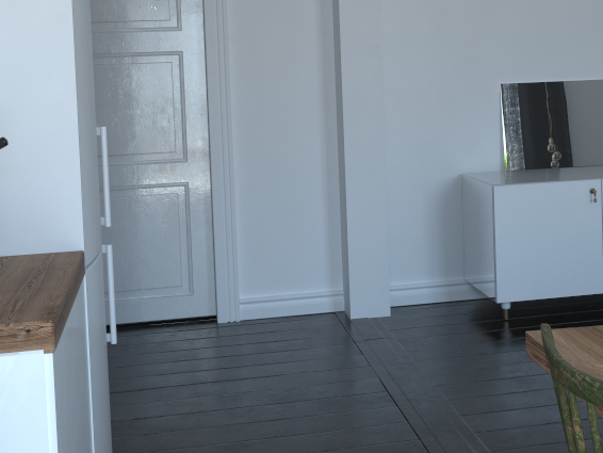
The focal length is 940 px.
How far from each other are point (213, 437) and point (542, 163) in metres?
2.64

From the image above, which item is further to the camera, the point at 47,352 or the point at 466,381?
the point at 466,381

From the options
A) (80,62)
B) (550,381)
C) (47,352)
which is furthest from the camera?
(550,381)

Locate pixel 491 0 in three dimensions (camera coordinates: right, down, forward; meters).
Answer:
(1.09, -1.29, 5.21)

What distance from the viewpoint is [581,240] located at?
4.93 metres

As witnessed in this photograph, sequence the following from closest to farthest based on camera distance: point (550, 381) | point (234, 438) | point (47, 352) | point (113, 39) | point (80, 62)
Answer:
point (47, 352)
point (80, 62)
point (234, 438)
point (550, 381)
point (113, 39)

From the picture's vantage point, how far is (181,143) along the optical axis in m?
5.17

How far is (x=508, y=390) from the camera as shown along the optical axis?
403 centimetres

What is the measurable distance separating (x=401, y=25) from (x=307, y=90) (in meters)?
0.65

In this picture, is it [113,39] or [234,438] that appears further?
[113,39]

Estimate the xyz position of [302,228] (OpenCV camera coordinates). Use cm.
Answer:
(0, 1, 528)

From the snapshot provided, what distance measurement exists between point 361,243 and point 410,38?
1178mm

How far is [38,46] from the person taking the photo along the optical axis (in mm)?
2766

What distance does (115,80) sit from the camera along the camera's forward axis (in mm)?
5058

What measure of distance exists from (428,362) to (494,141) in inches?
60.5

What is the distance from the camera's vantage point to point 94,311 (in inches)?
119

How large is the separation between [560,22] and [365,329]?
210cm

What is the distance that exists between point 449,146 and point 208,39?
1.49 metres

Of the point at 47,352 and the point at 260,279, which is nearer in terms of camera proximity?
the point at 47,352

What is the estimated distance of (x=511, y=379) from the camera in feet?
13.6

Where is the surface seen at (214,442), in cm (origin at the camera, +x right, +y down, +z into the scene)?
(-32, 80, 368)

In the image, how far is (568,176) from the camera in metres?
9.08

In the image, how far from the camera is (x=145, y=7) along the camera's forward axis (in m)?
5.01
